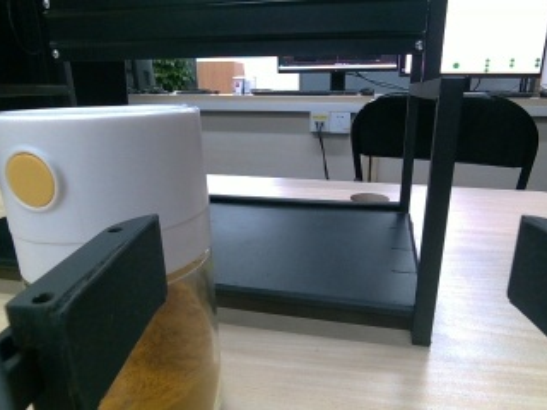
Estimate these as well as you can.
From the look of it, the rack at pixel (431, 205) is 17.2 cm from the camera.
Looking through the camera, the spot at (281, 390) is about 17.3 cm away.
In this photo, of the spot at (149, 99) and the spot at (539, 105), the more distant one is the spot at (149, 99).
Depth-wise, the spot at (318, 45) exceeds the spot at (341, 386) by 14.5 cm.
Measured from the camera, the farther of the spot at (387, 200) and the spot at (264, 374) is the spot at (387, 200).
